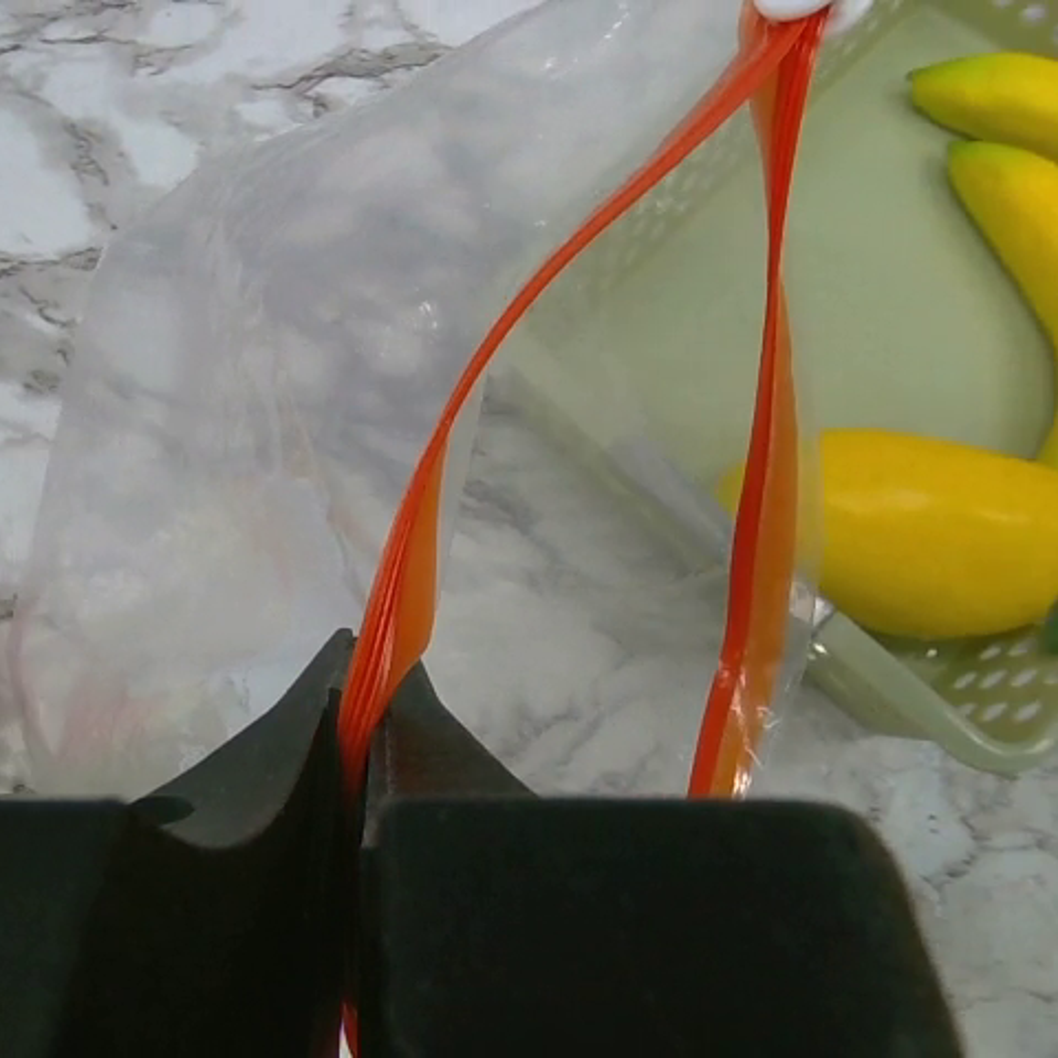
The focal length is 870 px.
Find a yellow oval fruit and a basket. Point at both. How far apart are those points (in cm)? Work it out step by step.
Yellow oval fruit: pixel (953, 541), depth ≈ 27.2 cm
Basket: pixel (942, 364), depth ≈ 33.8 cm
Gap across the image ≈ 7.9 cm
Depth gap = 33.8 − 27.2 = 6.6 cm
Distance = √(gap across the image² + depth gap²) = √(7.9² + 6.6²) = 10.3 cm
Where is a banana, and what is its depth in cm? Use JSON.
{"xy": [1041, 104], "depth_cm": 33.5}
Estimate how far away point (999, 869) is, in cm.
29.8
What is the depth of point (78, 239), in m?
0.388
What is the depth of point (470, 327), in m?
0.362
